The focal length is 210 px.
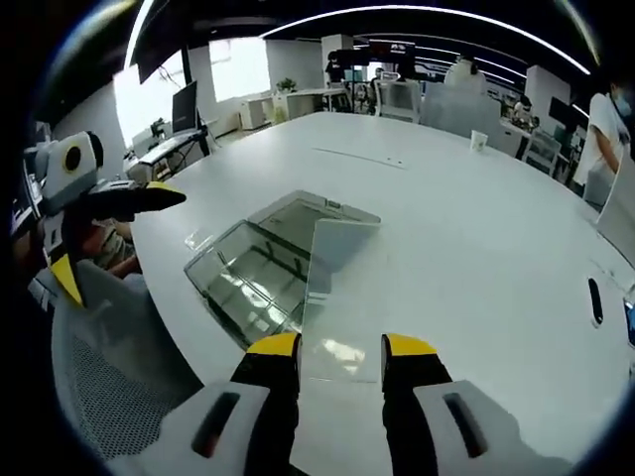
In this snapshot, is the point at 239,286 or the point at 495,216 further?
the point at 495,216

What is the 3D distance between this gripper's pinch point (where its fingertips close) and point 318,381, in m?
0.096

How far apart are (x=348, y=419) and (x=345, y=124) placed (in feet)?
3.312

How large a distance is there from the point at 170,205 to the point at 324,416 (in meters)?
0.257

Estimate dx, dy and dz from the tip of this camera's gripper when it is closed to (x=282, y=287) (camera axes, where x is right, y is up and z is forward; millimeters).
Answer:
(-78, -1, 128)

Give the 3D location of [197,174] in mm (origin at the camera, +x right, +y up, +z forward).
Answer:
(-465, 233, 573)

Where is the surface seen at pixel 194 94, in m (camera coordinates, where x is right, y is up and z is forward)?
(-0.577, 0.609, 0.551)

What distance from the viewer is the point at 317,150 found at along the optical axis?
60.2 centimetres

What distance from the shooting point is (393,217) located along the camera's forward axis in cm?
34.6

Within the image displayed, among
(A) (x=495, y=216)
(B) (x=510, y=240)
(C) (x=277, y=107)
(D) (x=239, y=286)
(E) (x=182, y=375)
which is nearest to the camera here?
(E) (x=182, y=375)

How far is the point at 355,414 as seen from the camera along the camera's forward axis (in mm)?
146

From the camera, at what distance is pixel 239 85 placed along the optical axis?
3489mm

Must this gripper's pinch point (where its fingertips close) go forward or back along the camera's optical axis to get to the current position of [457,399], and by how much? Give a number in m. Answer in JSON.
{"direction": "back", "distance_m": 0.084}

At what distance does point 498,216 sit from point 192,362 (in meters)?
0.577

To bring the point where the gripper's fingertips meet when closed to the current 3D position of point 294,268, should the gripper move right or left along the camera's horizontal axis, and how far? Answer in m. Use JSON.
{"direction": "left", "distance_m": 0.064}

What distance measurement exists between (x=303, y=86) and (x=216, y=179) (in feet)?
19.336

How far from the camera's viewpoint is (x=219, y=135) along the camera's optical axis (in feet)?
12.570

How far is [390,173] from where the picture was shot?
47.1 cm

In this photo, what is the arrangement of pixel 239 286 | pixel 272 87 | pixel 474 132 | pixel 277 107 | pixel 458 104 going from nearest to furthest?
pixel 239 286
pixel 474 132
pixel 458 104
pixel 277 107
pixel 272 87

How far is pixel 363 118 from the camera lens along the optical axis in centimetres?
96.8

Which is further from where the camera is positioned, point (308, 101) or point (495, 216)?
point (308, 101)

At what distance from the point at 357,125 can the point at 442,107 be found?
1.787 feet

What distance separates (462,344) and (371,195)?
305 millimetres

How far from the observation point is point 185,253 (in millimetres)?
307

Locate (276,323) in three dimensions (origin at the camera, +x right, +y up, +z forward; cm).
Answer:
(-6.7, -9.2, 21.9)

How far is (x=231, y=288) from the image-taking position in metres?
0.255

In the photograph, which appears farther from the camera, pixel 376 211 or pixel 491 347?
pixel 376 211
